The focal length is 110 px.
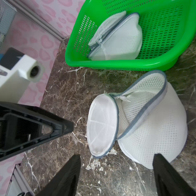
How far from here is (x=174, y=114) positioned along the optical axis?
0.166 m

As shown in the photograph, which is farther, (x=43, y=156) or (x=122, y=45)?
(x=43, y=156)

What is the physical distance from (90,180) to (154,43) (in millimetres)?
402

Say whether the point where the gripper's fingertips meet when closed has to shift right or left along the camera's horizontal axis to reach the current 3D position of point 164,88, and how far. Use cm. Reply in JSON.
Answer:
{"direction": "right", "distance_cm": 8.6}

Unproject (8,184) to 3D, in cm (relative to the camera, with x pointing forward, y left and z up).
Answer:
(65.8, 46.4, -42.5)

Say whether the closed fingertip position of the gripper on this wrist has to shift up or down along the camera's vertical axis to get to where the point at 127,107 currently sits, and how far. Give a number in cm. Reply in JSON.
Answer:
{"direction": "up", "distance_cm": 3.3}

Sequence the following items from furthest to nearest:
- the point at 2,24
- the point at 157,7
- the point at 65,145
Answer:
the point at 2,24
the point at 65,145
the point at 157,7

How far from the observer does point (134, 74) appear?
30.7cm

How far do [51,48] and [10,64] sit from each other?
0.621 metres

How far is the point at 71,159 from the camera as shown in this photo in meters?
0.096

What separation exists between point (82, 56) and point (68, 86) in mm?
164

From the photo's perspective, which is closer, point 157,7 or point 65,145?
point 157,7

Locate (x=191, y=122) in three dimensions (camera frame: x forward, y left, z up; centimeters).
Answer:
(19.0, -18.4, -4.5)

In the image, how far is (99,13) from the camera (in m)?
0.423

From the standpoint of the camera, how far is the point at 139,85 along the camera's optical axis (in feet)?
0.681

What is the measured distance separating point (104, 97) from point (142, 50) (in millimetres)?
181

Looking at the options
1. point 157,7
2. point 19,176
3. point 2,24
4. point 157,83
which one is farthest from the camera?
point 19,176

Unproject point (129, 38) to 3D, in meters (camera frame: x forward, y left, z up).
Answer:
(0.290, -0.088, 0.152)

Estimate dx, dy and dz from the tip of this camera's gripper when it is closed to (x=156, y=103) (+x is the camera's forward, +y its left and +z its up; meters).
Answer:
(0.061, -0.074, 0.042)

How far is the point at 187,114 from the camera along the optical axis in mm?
197

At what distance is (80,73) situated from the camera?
1.620ft

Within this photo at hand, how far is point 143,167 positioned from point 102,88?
9.71 inches

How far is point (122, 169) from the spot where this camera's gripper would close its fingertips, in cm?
20.8

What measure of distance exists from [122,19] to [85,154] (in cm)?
39.3

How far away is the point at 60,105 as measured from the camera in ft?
1.741

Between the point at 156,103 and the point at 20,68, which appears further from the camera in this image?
the point at 20,68

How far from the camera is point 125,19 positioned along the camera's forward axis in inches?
11.89
